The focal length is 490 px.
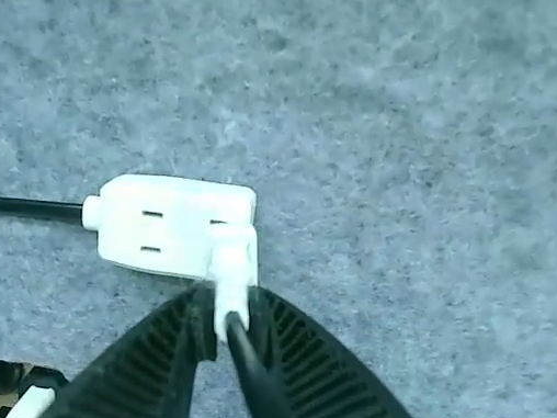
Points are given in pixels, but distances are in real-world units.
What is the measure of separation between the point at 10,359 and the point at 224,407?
8.5 cm

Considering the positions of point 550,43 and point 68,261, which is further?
point 68,261

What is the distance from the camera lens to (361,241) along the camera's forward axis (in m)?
0.169

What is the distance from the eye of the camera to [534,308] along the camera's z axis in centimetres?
17.2

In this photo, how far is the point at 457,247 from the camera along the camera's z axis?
0.167m

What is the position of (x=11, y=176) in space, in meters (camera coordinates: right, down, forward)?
(-0.093, -0.012, 0.172)

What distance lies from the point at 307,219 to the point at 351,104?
0.041 metres

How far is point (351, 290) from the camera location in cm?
17.5

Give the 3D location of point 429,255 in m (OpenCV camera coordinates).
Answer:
(0.051, 0.016, 0.169)

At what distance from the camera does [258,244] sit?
172 mm

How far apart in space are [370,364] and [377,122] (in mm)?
89

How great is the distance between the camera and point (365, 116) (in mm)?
157

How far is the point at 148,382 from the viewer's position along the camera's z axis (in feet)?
0.302

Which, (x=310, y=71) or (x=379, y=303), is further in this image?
(x=379, y=303)

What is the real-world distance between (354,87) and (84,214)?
97mm

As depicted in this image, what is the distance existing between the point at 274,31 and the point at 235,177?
0.156 ft

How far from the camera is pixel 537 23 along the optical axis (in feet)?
0.475

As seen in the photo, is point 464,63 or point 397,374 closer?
point 464,63

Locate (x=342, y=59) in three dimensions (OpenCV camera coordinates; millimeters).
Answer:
(20, -45, 152)

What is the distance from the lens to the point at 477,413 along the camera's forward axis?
0.187 metres

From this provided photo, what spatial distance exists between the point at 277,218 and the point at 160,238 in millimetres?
40
